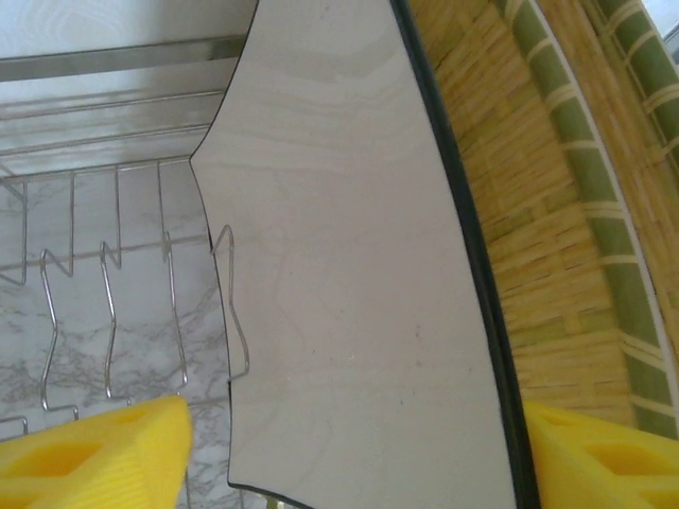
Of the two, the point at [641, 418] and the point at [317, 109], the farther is the point at [317, 109].
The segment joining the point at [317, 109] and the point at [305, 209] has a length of 1.6 inches.
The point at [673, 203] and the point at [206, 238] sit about 10.9 inches from each other.
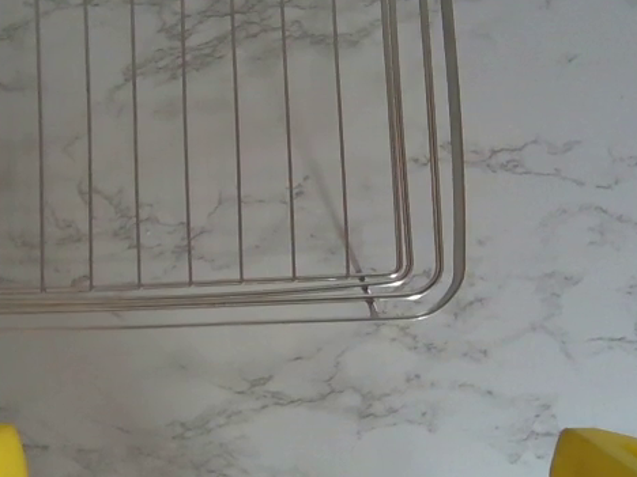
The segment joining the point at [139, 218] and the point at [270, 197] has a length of 3.3 inches.
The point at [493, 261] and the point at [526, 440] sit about 4.1 inches from each other.
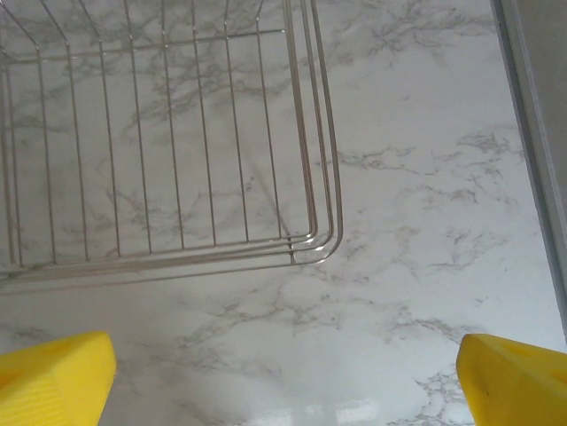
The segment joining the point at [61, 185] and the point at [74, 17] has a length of 7.0 inches.
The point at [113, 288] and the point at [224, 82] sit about 9.2 inches from each other.
